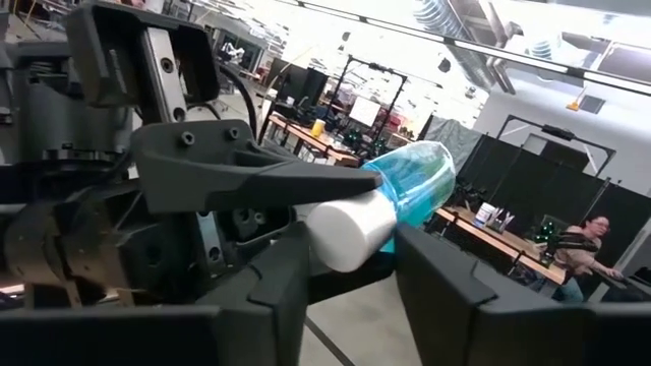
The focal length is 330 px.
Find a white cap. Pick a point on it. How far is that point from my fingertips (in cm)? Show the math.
Where the fingertips would meet: pixel (356, 236), depth ~ 10.9 cm
White cap: pixel (351, 224), depth ~ 9.3 cm
Forward = object depth - fingertip depth = 9.3 - 10.9 = -1.6 cm
Right of the fingertips ~ -0.3 cm
Down from the fingertips ~ -0.6 cm
Total distance = sqrt(forward**2 + right**2 + down**2) = sqrt((-1.6)**2 + (-0.3)**2 + (-0.6)**2) = 1.7 cm
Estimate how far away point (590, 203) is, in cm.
351.8
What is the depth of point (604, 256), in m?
3.753
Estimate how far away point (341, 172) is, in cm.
10.3
